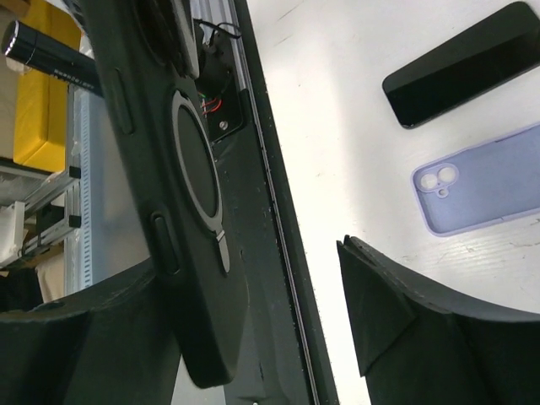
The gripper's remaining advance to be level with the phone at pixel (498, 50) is 24 cm.
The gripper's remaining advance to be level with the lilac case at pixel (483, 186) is 13 cm.
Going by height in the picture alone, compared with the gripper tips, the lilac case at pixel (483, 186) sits higher.
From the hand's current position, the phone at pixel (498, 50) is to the right.
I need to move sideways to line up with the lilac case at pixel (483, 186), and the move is 20 cm right.
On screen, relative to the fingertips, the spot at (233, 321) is lower.
